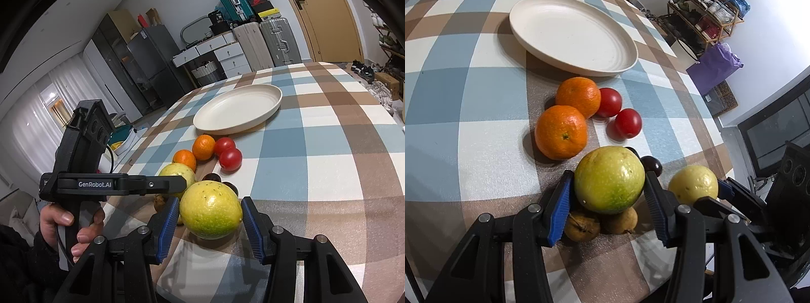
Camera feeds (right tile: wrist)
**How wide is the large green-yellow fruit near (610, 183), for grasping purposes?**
approximately 4.5 cm

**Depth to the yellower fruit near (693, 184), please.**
approximately 12.4 cm

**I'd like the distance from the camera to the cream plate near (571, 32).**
approximately 22.9 cm

